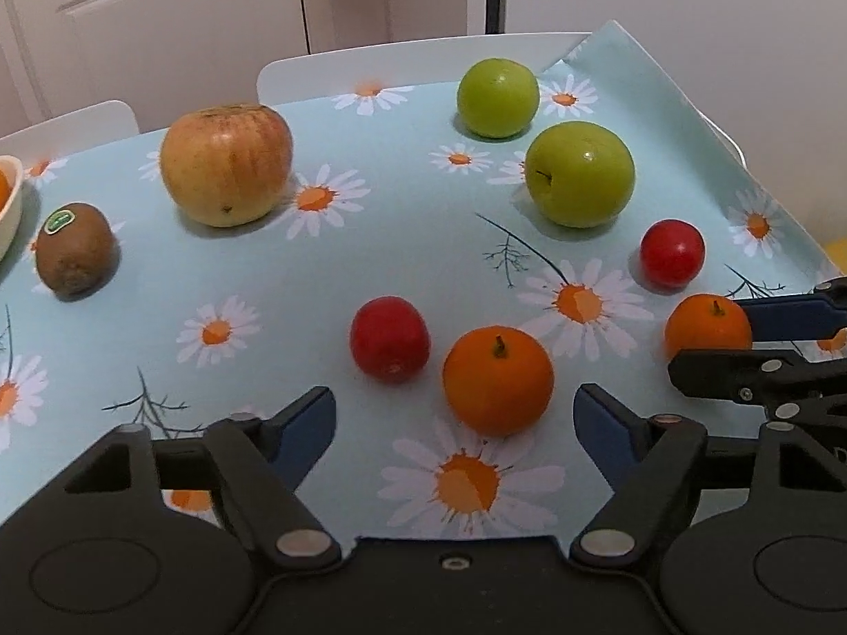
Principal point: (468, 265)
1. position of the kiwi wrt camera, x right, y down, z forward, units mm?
(-197, -16, 214)
